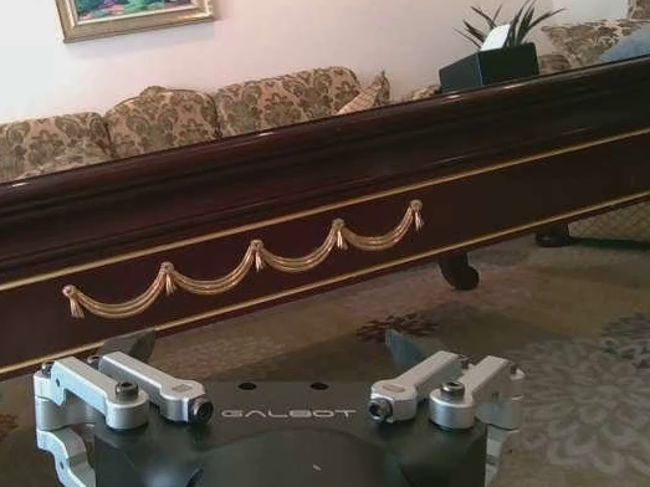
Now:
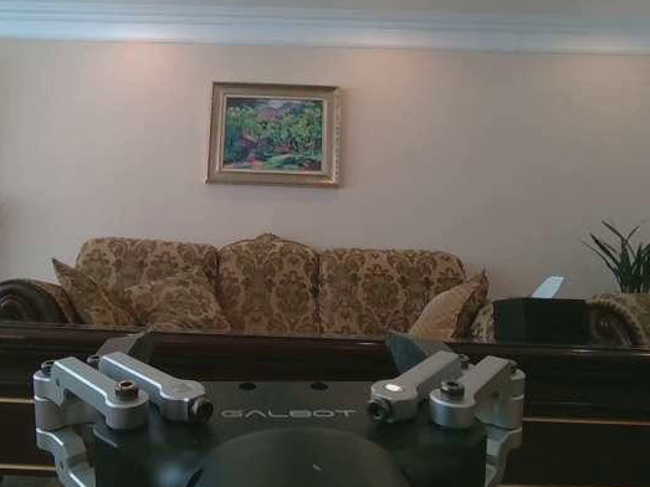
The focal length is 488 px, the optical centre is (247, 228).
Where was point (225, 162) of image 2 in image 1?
[80, 12]
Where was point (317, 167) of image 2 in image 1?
[186, 0]
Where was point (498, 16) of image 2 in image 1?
out of view
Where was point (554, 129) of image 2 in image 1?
out of view
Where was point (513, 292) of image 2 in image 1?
[402, 94]
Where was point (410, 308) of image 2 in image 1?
hidden
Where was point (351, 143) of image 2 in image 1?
out of view
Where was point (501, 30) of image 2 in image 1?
out of view
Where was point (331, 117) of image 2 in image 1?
out of view
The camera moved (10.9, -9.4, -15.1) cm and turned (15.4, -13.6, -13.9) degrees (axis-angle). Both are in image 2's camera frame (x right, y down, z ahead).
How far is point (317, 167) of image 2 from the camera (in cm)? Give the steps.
Same point in image 1: (186, 0)
Lens distortion: small
With the camera's turn undone = (186, 0) rotated by (-15.4, 13.6, 13.9) degrees = (340, 149)
Parallax in x = 340 - 317 = 23 px
Pixels from centre = 340 - 247 = 93 px
Depth = (focal length × move right - pixels from centre × move ahead) / parallax = (488 × 10.9 - 93 × (-15.1)) / 23 = (5319.2 - (-1404.3)) / 23 = 6723.5 / 23 = 292.3 cm
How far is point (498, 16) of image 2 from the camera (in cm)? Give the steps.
Same point in image 1: out of view, so can't triangulate
Depth by eye ≈ 305.8 cm
